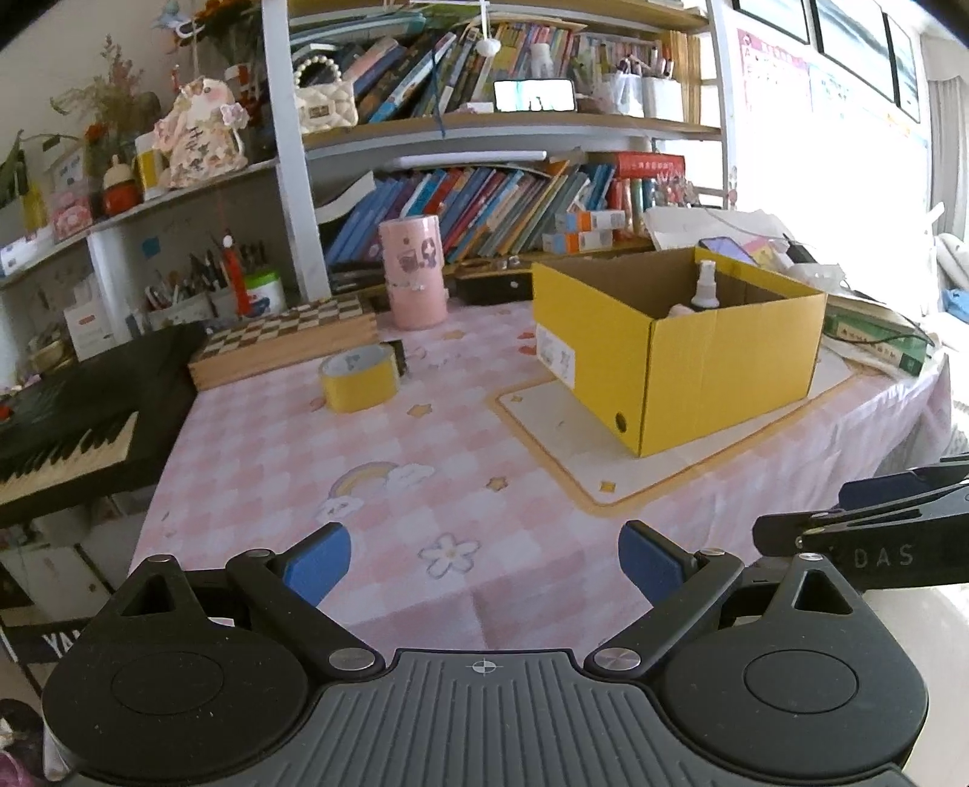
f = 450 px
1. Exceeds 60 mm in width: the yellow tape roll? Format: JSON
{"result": true}
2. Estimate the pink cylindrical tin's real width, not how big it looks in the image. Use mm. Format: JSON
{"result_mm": 84}
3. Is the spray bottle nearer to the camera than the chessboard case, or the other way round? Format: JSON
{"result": "spray bottle"}
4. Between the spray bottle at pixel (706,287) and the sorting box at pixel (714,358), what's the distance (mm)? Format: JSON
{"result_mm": 160}
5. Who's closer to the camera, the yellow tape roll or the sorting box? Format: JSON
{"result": "sorting box"}
